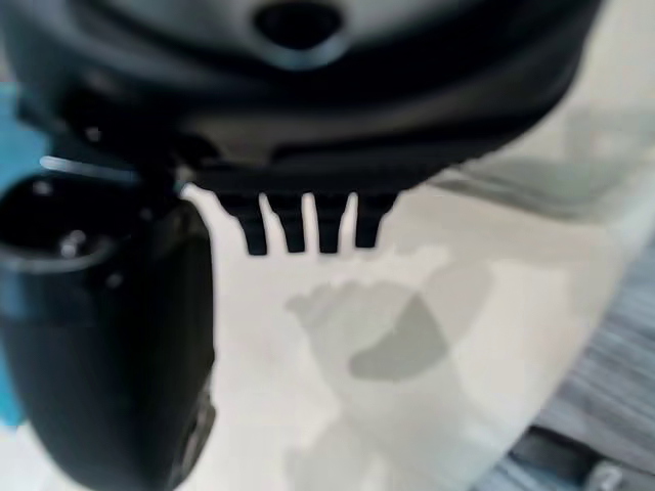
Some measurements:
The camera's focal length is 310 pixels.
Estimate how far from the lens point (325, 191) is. That's 3.0 inches.
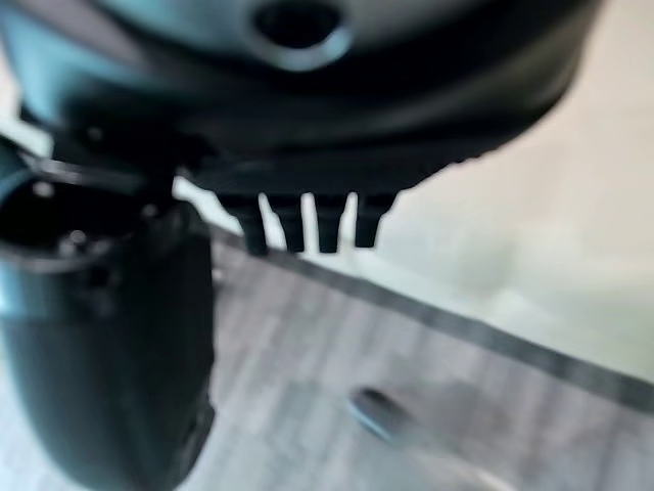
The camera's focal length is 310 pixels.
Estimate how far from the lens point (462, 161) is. That's 2.6 inches.
